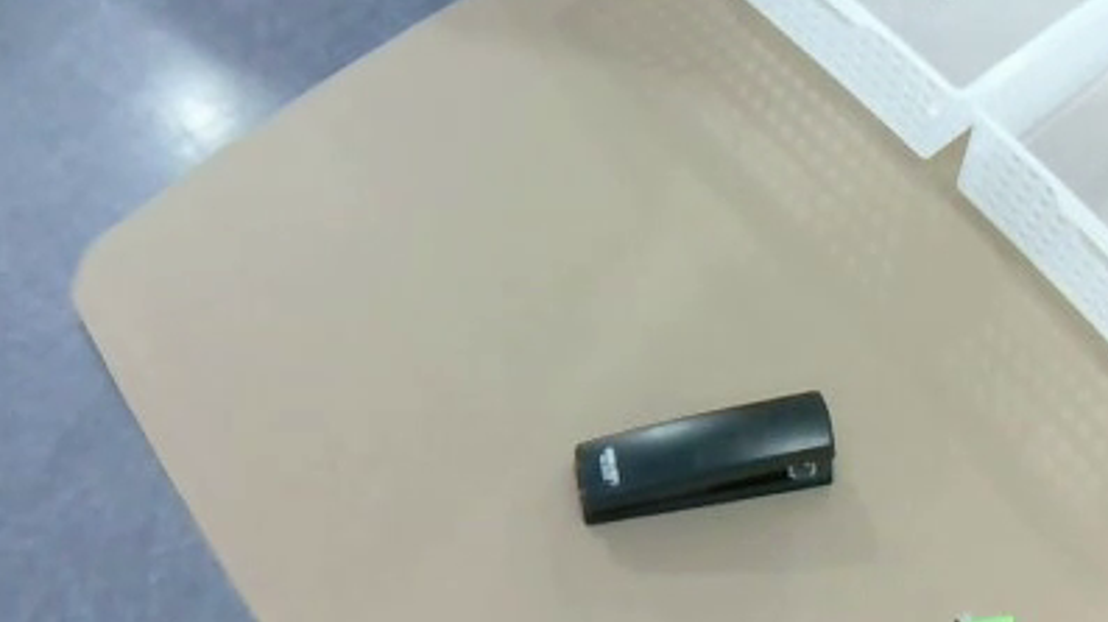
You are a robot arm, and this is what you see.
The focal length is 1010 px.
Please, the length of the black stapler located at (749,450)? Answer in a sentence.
I'd say 11.3 cm.
